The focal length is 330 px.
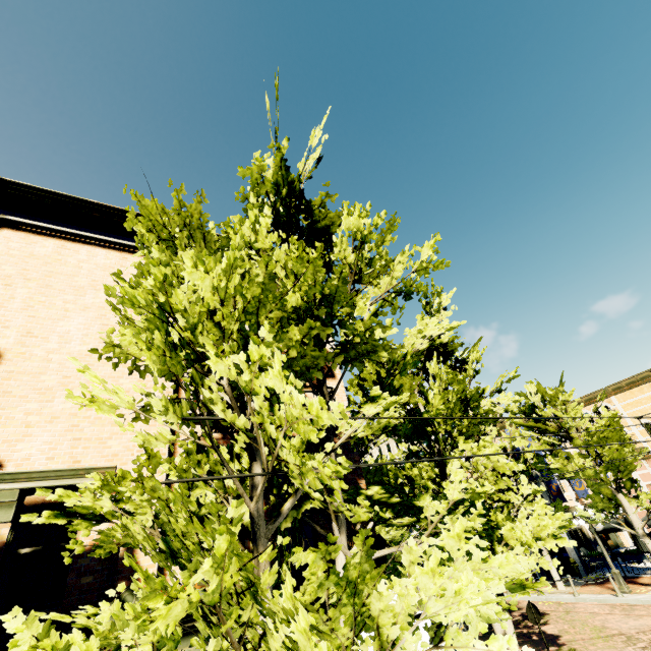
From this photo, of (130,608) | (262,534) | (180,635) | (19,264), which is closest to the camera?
(130,608)

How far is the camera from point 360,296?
8.02 m

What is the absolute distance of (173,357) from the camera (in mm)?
3105

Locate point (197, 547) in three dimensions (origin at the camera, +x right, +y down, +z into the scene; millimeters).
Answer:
(-1084, 1887, 2764)

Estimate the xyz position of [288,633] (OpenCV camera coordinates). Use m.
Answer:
(-0.27, 2.26, 2.39)

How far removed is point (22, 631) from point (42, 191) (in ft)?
36.4

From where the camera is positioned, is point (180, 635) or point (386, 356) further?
point (386, 356)

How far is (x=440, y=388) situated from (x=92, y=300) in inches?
416

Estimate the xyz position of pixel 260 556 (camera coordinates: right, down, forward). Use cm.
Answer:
(-53, 189, 266)

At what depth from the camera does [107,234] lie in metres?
10.2

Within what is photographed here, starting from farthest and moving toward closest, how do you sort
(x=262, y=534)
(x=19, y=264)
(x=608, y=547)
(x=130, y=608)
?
1. (x=608, y=547)
2. (x=19, y=264)
3. (x=262, y=534)
4. (x=130, y=608)

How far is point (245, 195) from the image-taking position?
18.3 feet

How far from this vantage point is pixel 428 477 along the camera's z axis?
10.5 metres

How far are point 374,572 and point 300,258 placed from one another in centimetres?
401

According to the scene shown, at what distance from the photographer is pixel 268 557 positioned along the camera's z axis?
8.91ft

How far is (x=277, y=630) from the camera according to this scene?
2.61 m

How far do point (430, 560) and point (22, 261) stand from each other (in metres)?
11.2

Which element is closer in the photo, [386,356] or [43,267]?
[386,356]

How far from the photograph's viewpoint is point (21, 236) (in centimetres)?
894

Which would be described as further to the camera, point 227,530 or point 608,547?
point 608,547

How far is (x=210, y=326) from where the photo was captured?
3324 mm

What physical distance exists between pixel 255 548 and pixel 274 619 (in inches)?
54.7

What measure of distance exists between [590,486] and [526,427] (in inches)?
154
